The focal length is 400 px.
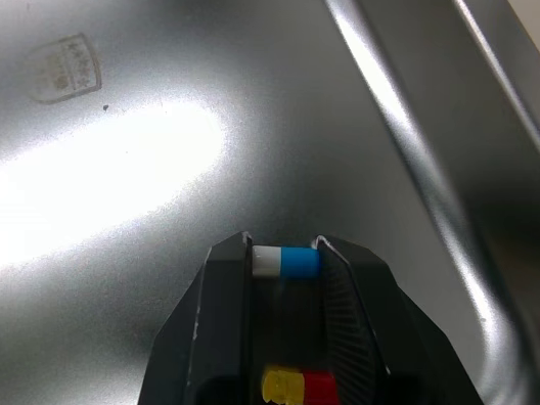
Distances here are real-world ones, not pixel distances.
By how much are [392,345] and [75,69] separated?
0.368 ft

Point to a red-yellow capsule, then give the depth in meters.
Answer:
(302, 388), 0.090 meters

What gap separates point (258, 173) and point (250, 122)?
0.61 inches

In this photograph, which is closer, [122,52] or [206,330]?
[206,330]

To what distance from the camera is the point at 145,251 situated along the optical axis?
0.105 m

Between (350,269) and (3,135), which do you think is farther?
(3,135)

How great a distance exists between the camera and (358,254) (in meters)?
0.084

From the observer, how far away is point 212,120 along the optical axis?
0.116 metres

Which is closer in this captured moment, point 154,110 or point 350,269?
point 350,269

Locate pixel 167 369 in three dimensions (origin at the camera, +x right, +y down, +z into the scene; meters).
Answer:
(-0.016, 0.026, 0.060)

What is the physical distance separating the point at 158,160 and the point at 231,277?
5.2 cm

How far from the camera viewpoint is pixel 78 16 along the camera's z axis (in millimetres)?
120

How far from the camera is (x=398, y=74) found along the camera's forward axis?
0.392 ft

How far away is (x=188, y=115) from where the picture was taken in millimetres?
116

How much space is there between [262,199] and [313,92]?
0.036m

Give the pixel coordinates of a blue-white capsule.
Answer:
(286, 262)

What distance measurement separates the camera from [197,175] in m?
0.112

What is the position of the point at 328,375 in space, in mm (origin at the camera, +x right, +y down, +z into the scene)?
(14, 41, 92)

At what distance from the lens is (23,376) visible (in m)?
0.095
